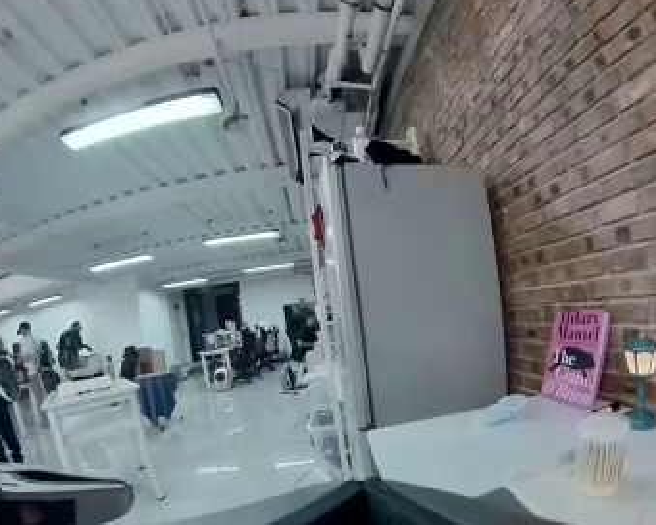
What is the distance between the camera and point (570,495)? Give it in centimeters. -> 16.7 cm
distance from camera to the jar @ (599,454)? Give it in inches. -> 6.4 in
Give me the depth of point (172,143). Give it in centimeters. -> 271.2 cm
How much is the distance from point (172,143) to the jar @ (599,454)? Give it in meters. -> 3.370 m
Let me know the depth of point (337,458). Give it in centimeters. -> 130.3 cm
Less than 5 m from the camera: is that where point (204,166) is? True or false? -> True
